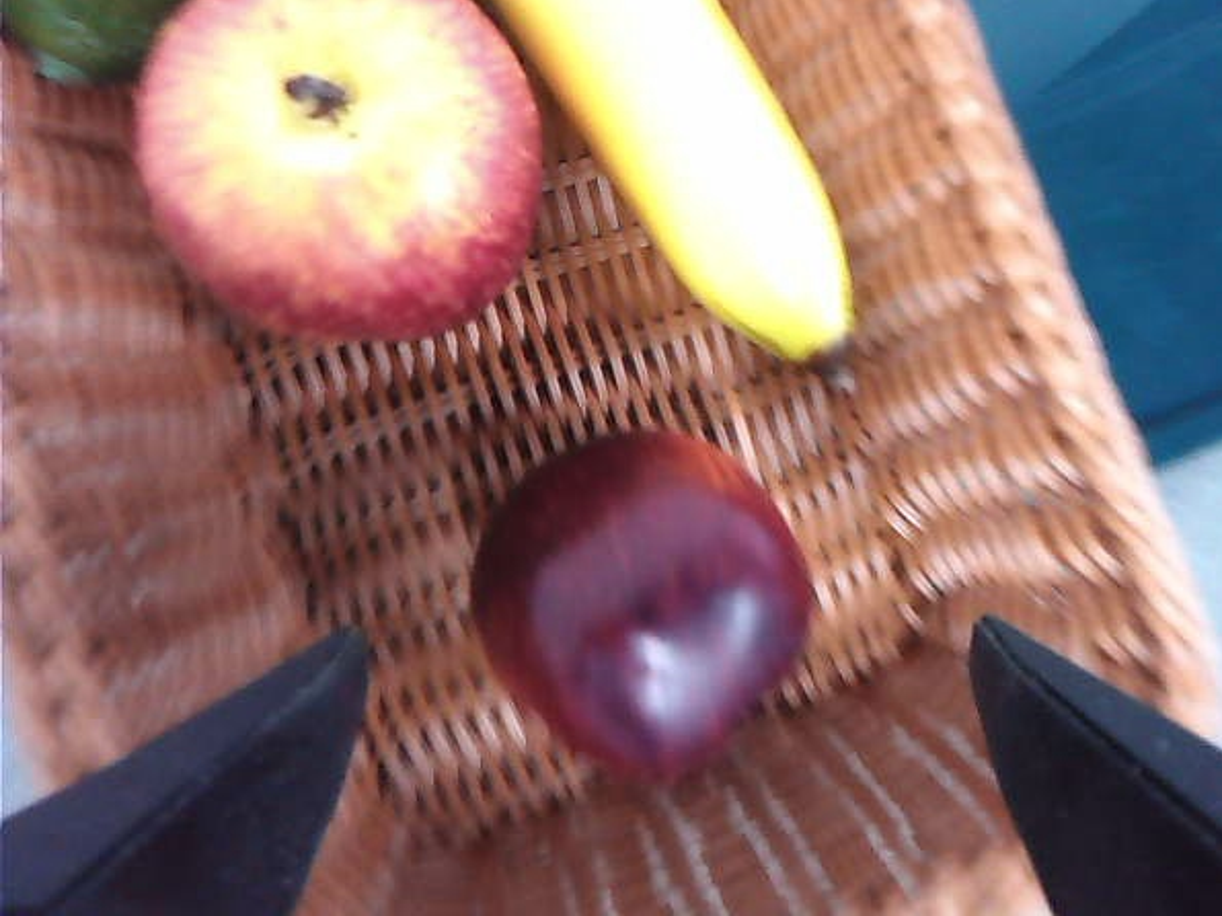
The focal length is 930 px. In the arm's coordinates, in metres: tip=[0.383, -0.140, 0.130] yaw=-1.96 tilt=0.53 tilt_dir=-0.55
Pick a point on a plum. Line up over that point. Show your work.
Plum: at (643, 598)
Where the gripper would land: (662, 634)
Offset right in the picture ≈ -0.003 m
Offset up in the picture ≈ 0.005 m
Picture right, in the arm's axes = (cos(yaw), sin(yaw)) = (cos(-1.96), sin(-1.96)) = (-0.379, -0.925)
Picture up, in the arm's axes = (-sin(yaw), cos(yaw)) = (0.925, -0.379)
Move = offset right × picture right + offset up × picture up = -0.003 × (-0.379, -0.925) + 0.005 × (0.925, -0.379) = (0.006, 0.001) m
Target = tip + move = (0.383, -0.140) + (0.006, 0.001) = (0.389, -0.139) m
Distance to move = √(0.006² + 0.001²) = 0.006 m
Lined up to begin with (within 0.02 m)? 0.006 < 0.02, so yes
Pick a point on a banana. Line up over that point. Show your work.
Banana: at (678, 134)
Where the gripper would land: (662, 634)
Offset right in the picture ≈ 0.005 m
Offset up in the picture ≈ 0.095 m
Picture right, in the arm's axes = (cos(yaw), sin(yaw)) = (cos(-1.96), sin(-1.96)) = (-0.379, -0.925)
Picture up, in the arm's axes = (-sin(yaw), cos(yaw)) = (0.925, -0.379)
Move = offset right × picture right + offset up × picture up = 0.005 × (-0.379, -0.925) + 0.095 × (0.925, -0.379) = (0.086, -0.041) m
Target = tip + move = (0.383, -0.140) + (0.086, -0.041) = (0.469, -0.181) m
Distance to move = √(0.086² + (-0.041)²) = 0.095 m
Lined up to begin with (within 0.02 m)? 0.095 ≥ 0.02, so no
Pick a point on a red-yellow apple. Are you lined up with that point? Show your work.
Red-yellow apple: at (337, 134)
Where the gripper would land: (662, 634)
Offset right in the picture ≈ -0.052 m
Offset up in the picture ≈ 0.079 m
Picture right, in the arm's axes = (cos(yaw), sin(yaw)) = (cos(-1.96), sin(-1.96)) = (-0.379, -0.925)
Picture up, in the arm's axes = (-sin(yaw), cos(yaw)) = (0.925, -0.379)
Move = offset right × picture right + offset up × picture up = -0.052 × (-0.379, -0.925) + 0.079 × (0.925, -0.379) = (0.093, 0.018) m
Target = tip + move = (0.383, -0.140) + (0.093, 0.018) = (0.476, -0.122) m
Distance to move = √(0.093² + 0.018²) = 0.095 m
Lined up (within 0.02 m)? 0.095 ≥ 0.02, so no
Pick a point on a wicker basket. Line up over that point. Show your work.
Wicker basket: at (984, 444)
Where the gripper would land: (662, 634)
Offset right in the picture ≈ 0.070 m
Offset up in the picture ≈ 0.036 m
Picture right, in the arm's axes = (cos(yaw), sin(yaw)) = (cos(-1.96), sin(-1.96)) = (-0.379, -0.925)
Picture up, in the arm's axes = (-sin(yaw), cos(yaw)) = (0.925, -0.379)
Move = offset right × picture right + offset up × picture up = 0.070 × (-0.379, -0.925) + 0.036 × (0.925, -0.379) = (0.007, -0.078) m
Target = tip + move = (0.383, -0.140) + (0.007, -0.078) = (0.390, -0.218) m
Distance to move = √(0.007² + (-0.078)²) = 0.078 m
Lined up to begin with (within 0.02 m)? 0.078 ≥ 0.02, so no
